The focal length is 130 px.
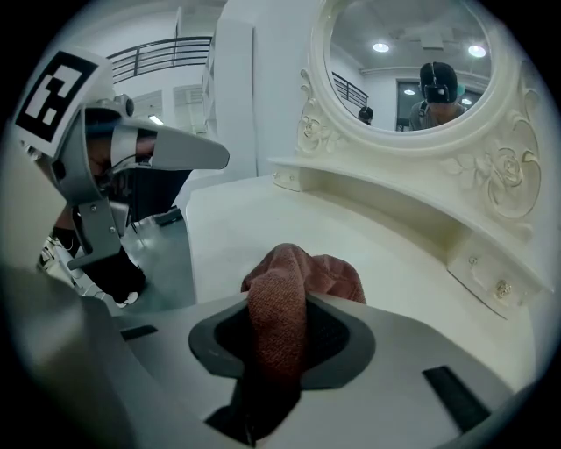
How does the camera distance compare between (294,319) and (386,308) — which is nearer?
(294,319)

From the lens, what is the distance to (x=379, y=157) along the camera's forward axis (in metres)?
0.253

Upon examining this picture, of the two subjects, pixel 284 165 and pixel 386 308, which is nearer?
pixel 386 308

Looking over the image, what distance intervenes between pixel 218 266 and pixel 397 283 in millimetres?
236

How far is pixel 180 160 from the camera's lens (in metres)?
0.080

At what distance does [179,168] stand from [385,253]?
0.885ft

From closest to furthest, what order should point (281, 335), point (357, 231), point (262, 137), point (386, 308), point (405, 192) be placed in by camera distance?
point (281, 335) → point (386, 308) → point (405, 192) → point (357, 231) → point (262, 137)

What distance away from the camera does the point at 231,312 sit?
65 millimetres

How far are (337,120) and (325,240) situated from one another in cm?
33.8

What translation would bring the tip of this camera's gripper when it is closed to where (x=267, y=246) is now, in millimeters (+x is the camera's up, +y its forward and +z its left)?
(19, 90, 17)

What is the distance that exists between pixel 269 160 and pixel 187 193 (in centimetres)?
68.2

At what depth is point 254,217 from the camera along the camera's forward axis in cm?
27.1

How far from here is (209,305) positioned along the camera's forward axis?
6.9cm

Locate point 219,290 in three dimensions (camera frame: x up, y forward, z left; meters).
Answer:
(-0.076, 0.133, 0.073)

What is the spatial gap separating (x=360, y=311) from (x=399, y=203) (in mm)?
279

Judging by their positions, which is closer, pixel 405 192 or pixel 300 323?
pixel 300 323

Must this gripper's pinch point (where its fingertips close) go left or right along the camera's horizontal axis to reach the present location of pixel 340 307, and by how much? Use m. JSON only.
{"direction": "right", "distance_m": 0.042}

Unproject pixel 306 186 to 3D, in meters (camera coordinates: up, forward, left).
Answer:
(0.114, 0.389, -0.069)

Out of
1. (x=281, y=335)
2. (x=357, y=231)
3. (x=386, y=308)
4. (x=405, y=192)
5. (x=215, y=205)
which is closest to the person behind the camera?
(x=281, y=335)

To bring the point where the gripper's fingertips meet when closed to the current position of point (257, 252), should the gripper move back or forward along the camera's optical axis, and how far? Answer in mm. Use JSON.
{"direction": "forward", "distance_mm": 81}

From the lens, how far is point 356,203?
1.035 ft

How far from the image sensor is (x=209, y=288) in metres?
0.135

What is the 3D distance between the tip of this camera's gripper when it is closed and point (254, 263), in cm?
7.0

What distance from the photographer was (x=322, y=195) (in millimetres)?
371

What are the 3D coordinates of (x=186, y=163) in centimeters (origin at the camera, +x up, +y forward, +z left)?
(4.8, 8.5, 7.7)

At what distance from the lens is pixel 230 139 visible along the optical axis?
29.08 inches

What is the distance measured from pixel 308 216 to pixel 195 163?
221mm
